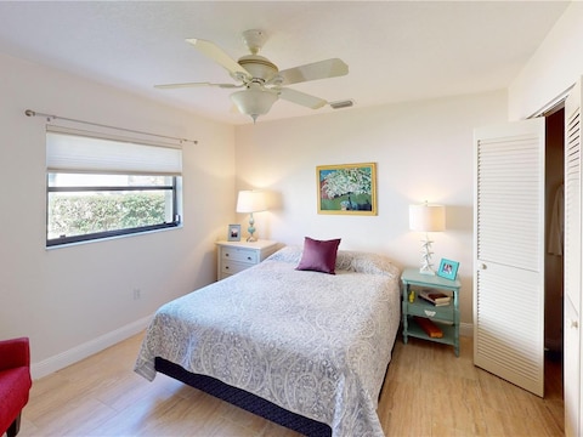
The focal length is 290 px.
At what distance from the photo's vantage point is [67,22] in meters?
1.68

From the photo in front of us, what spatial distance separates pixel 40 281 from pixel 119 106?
1.70m

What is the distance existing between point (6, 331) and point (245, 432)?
1928 millimetres

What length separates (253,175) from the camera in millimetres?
4215

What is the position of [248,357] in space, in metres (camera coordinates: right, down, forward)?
(-0.26, 0.83, 1.75)

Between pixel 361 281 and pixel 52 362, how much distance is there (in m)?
2.71

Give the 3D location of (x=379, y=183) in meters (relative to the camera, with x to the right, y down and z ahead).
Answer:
(1.01, -0.40, 3.37)

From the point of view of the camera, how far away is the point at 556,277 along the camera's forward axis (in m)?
2.69

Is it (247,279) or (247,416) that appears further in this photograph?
(247,279)

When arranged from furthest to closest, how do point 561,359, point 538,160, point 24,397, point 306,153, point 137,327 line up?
1. point 306,153
2. point 137,327
3. point 561,359
4. point 538,160
5. point 24,397

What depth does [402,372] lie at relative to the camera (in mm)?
2436

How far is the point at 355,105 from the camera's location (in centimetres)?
329

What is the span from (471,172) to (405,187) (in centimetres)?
64

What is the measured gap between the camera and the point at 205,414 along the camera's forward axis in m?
1.95

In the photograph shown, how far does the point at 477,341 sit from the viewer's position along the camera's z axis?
2.46 metres

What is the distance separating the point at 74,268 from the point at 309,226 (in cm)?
251

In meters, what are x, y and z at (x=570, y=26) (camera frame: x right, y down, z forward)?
(1.49, -1.03, 1.57)

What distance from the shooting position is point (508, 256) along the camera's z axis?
2223mm

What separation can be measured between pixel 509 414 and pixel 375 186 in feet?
7.40

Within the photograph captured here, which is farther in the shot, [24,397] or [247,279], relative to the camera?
[247,279]

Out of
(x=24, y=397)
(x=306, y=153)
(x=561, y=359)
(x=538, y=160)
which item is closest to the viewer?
(x=24, y=397)

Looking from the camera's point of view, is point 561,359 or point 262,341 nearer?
point 262,341

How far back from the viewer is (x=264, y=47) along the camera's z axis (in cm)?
197
